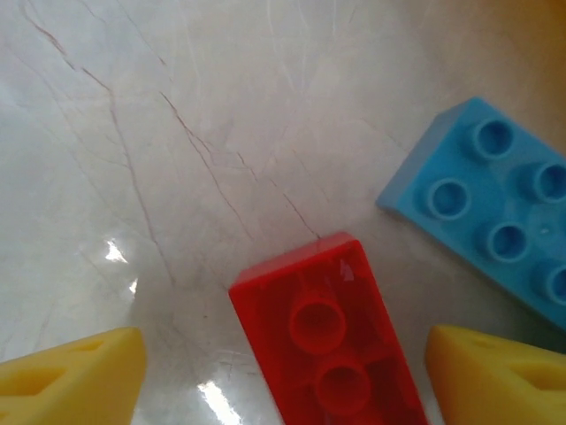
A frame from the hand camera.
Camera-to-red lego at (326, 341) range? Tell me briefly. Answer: Roughly 8.1 cm from the viewpoint.
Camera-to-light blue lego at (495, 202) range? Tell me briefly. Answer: Roughly 7.8 cm from the viewpoint.
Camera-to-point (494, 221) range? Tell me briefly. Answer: Roughly 7.8 cm from the viewpoint.
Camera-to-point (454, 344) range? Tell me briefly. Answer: Roughly 7.9 cm from the viewpoint.
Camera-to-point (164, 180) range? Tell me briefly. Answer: Roughly 10.1 cm from the viewpoint.
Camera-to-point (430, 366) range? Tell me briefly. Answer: Roughly 9.2 cm from the viewpoint.
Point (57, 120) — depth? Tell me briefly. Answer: About 10.1 cm from the camera.
